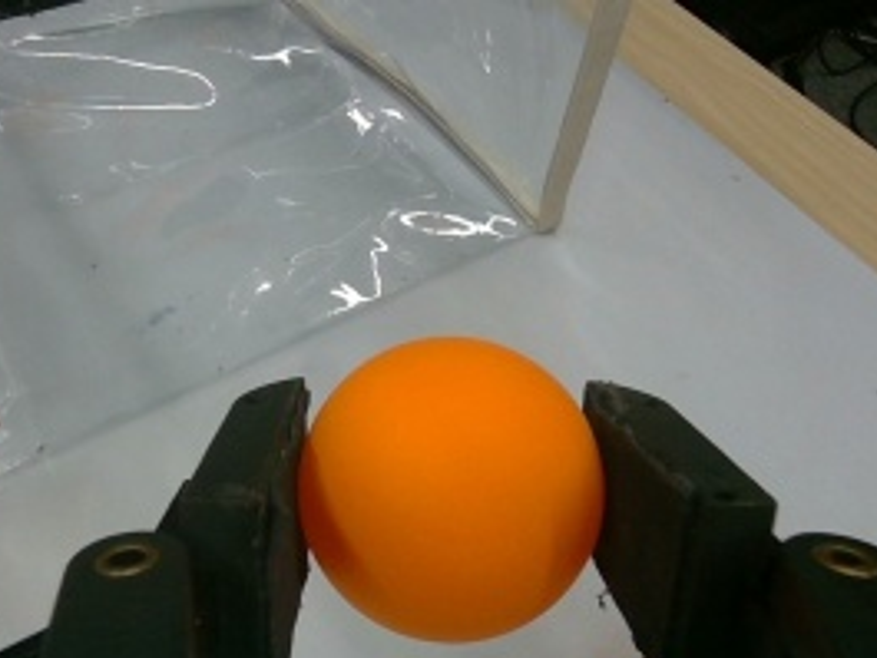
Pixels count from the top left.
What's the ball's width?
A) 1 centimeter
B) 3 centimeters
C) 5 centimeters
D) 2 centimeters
B) 3 centimeters

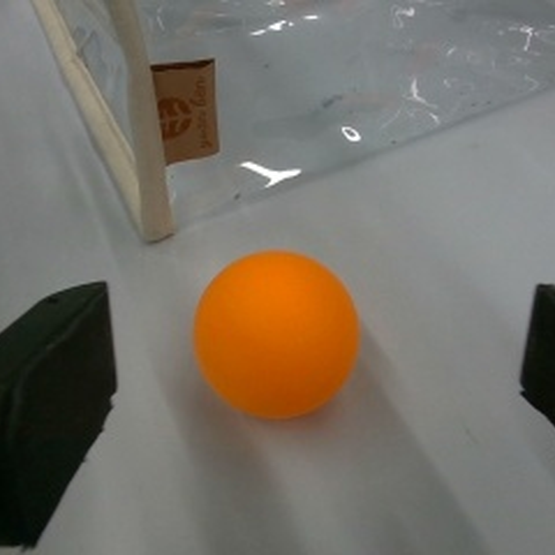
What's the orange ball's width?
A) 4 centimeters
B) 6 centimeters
A) 4 centimeters

